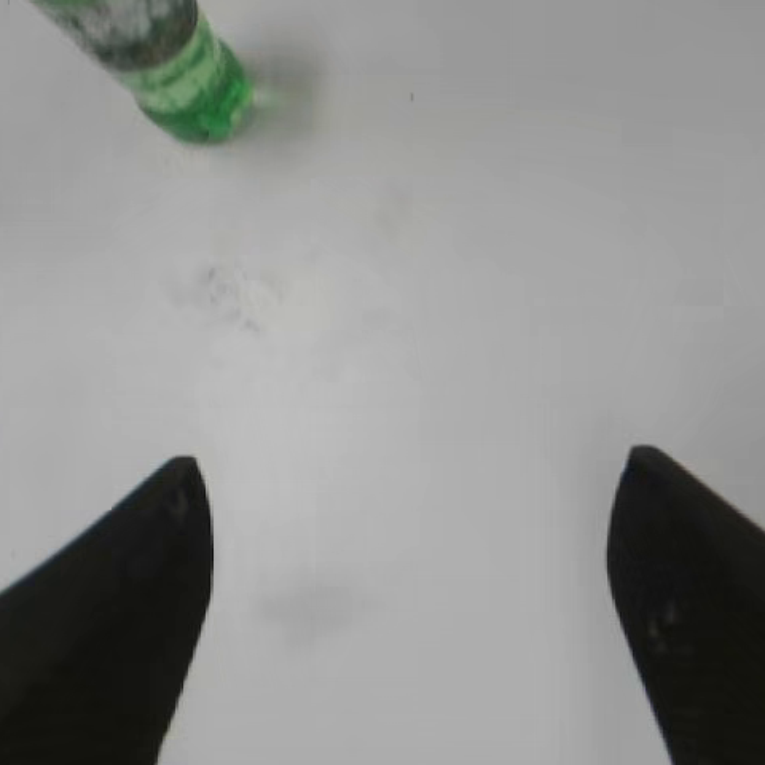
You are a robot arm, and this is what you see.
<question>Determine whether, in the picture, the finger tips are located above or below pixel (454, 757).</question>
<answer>above</answer>
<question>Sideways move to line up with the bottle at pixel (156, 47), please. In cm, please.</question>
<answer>11.1 centimetres to the left</answer>
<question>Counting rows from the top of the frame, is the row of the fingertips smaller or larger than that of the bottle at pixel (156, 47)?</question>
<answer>larger</answer>
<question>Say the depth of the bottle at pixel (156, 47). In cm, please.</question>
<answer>approx. 35.8 centimetres</answer>
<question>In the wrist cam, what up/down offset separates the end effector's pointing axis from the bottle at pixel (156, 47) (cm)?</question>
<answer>5.2 centimetres up</answer>
